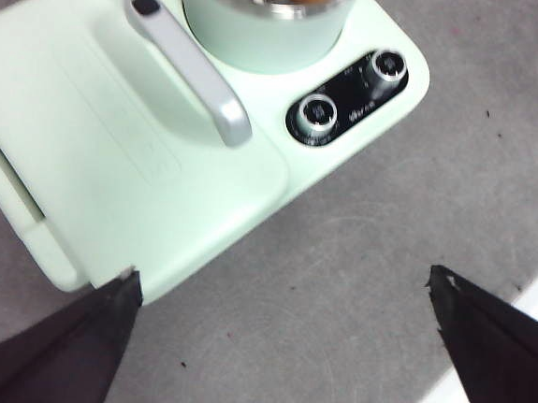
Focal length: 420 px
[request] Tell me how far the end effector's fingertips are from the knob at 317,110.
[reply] 9.9 inches
